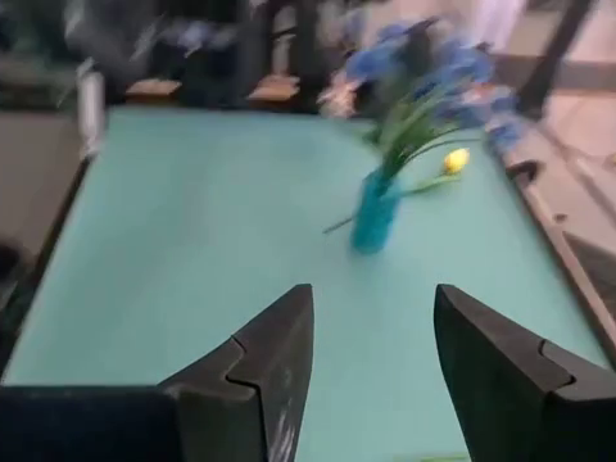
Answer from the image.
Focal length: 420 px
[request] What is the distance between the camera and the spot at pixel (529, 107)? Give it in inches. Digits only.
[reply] 102.9
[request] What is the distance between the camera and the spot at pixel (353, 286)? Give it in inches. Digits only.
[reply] 22.8
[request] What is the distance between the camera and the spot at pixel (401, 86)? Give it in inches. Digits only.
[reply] 16.0
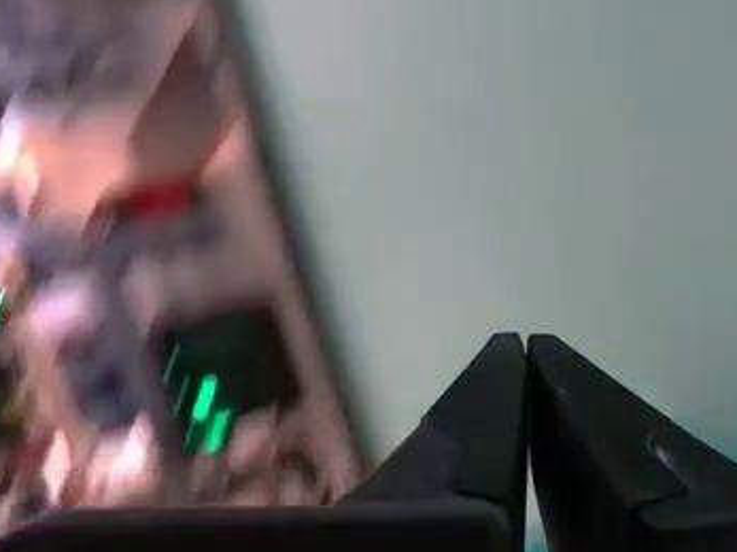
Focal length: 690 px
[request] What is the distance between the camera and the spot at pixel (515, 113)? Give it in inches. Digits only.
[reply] 12.4
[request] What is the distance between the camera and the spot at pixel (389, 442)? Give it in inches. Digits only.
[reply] 19.6
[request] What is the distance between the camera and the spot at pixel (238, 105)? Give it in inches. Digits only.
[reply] 21.0
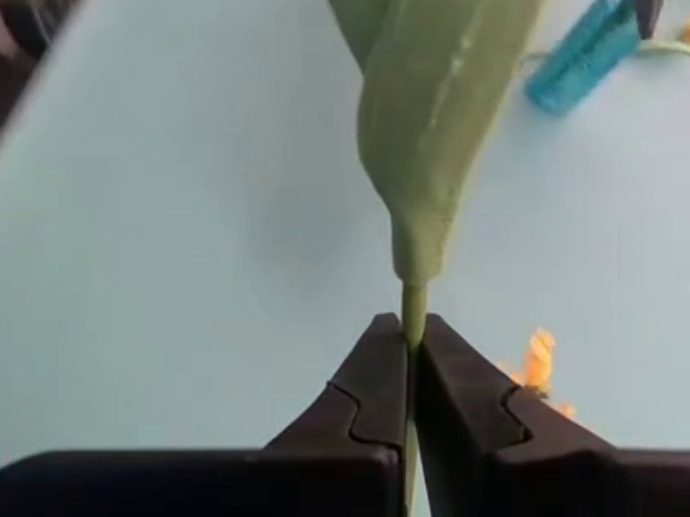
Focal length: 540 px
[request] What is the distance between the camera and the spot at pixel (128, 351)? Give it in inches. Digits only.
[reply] 13.3
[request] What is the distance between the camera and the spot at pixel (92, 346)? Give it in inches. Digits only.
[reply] 13.1
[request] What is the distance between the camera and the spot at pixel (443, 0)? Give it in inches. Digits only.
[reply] 3.0
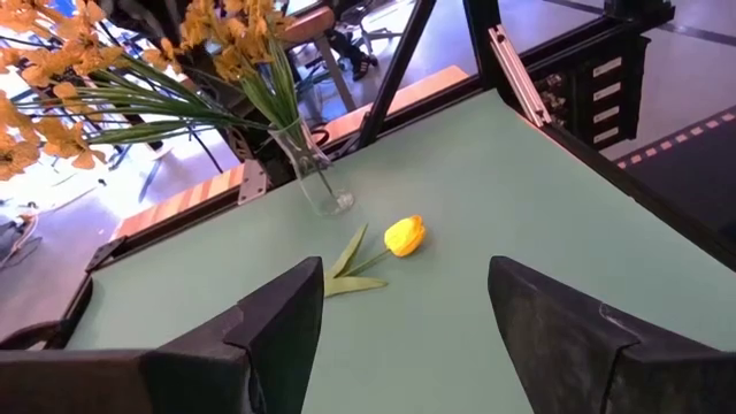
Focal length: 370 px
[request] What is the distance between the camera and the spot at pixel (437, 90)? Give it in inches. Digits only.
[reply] 25.2
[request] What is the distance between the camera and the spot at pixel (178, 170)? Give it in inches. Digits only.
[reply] 120.1
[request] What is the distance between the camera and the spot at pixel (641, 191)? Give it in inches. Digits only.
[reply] 13.8
